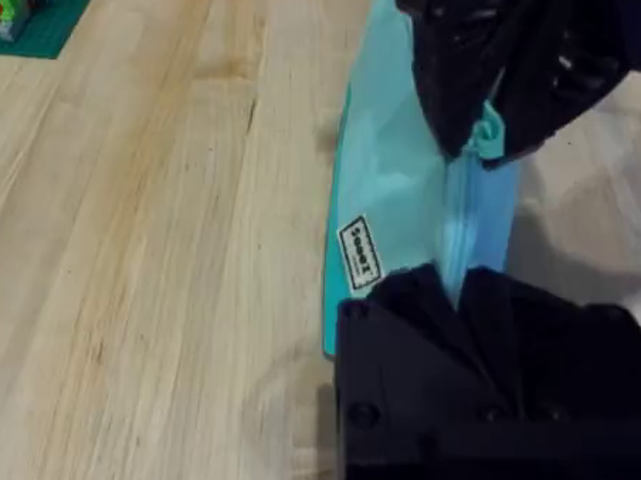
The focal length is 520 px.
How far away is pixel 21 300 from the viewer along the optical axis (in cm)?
27.7

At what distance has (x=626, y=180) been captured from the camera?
314 mm

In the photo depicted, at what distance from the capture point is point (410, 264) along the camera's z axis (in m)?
0.220

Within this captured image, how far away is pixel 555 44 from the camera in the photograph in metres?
0.176

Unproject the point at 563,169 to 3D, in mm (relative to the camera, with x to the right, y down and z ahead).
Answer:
(151, -44, 319)

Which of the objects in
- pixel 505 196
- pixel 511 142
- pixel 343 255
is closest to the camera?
pixel 511 142

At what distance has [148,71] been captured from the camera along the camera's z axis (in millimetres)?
368

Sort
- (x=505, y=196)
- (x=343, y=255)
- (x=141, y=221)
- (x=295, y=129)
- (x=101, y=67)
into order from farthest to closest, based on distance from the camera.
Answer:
(x=101, y=67), (x=295, y=129), (x=141, y=221), (x=343, y=255), (x=505, y=196)

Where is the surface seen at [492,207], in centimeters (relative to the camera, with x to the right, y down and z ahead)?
(7.3, -1.4, 21.7)

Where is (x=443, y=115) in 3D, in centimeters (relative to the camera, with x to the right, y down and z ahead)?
(4.5, -4.6, 19.0)

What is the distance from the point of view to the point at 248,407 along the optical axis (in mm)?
247

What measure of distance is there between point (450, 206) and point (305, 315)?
102mm

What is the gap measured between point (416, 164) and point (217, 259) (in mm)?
125

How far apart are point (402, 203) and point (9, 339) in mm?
210

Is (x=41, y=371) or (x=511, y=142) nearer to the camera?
(x=511, y=142)

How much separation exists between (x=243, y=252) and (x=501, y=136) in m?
0.155

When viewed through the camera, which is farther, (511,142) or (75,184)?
(75,184)

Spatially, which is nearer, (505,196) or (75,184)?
(505,196)

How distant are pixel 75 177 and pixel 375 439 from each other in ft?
0.932

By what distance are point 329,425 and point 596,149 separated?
0.240m

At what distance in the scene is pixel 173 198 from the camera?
0.310 m

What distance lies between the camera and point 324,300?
0.897ft

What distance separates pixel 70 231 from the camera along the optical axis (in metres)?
0.299
